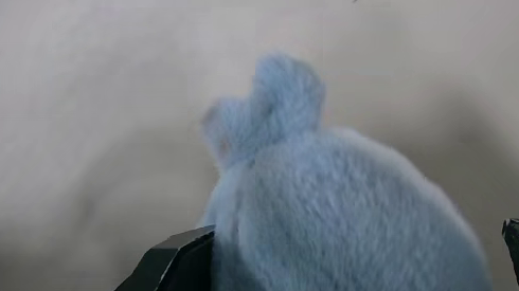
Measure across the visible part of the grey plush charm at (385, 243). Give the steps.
Real size ≈ 5.5 cm
Edges: (214, 240), (480, 245)
Size in pixels = √((480 − 214)² + (245 − 240)²) = 266 px
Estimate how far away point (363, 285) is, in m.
0.075
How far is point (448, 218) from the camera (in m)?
0.084
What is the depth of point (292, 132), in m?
0.094
